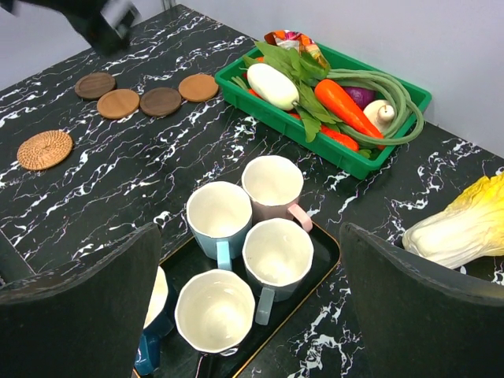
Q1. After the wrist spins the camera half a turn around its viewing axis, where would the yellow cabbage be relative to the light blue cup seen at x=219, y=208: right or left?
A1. left

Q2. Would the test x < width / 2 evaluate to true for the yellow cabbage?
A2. no

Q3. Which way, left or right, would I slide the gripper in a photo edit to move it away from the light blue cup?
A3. right

